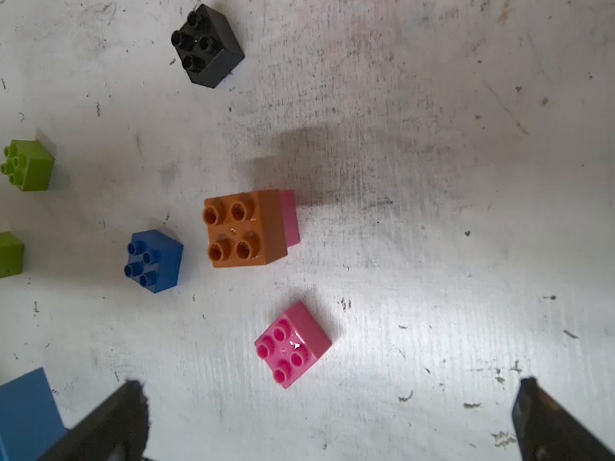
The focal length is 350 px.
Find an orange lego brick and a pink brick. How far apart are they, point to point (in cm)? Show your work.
Orange lego brick: at (242, 218), depth ~ 16.1 cm
Pink brick: at (295, 341), depth ~ 20.2 cm
Difference across the image ~ 7.0 cm
Depth difference = 20.2 - 16.1 = 4.1 cm
Total distance = sqrt(difference across the image**2 + depth difference**2) = sqrt(7.0**2 + 4.1**2) = 8.1 cm
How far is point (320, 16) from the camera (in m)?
0.203
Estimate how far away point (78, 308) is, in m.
0.313
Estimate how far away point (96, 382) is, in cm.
31.0
